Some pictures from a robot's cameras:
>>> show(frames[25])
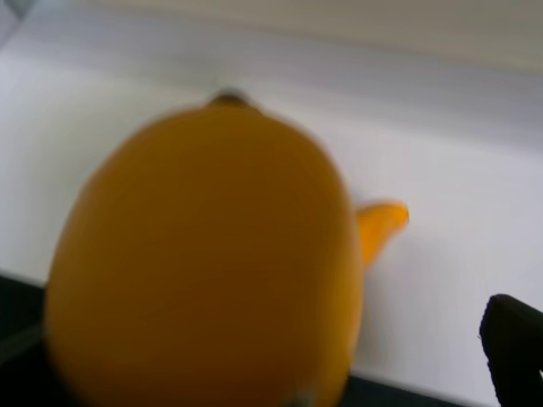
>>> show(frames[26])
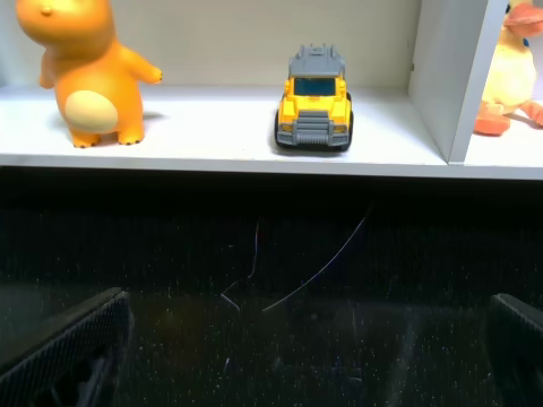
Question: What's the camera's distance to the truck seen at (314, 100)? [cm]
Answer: ~28.3 cm.

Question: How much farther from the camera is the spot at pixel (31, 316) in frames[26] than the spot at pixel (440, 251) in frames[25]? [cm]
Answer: 10.8 cm.

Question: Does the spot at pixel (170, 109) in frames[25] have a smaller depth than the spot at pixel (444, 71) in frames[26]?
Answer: Yes.

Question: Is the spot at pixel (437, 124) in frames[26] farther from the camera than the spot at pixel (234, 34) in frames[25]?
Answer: Yes.

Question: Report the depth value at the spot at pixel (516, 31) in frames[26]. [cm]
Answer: ~31.2 cm.

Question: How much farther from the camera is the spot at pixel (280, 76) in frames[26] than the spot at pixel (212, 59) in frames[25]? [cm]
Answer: 21.0 cm.

